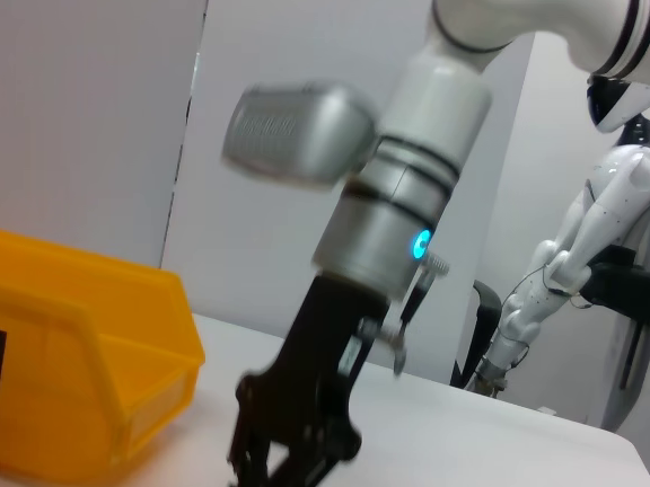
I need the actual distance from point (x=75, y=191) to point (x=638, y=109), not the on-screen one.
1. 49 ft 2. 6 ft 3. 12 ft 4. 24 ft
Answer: 2. 6 ft
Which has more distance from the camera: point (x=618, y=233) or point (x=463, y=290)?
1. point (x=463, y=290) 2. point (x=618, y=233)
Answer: 2. point (x=618, y=233)
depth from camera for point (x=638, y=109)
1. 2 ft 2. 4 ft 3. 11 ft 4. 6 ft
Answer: 4. 6 ft
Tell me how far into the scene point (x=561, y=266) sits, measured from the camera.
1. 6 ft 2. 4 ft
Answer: 1. 6 ft
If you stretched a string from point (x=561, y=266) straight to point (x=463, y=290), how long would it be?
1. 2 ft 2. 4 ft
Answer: 2. 4 ft
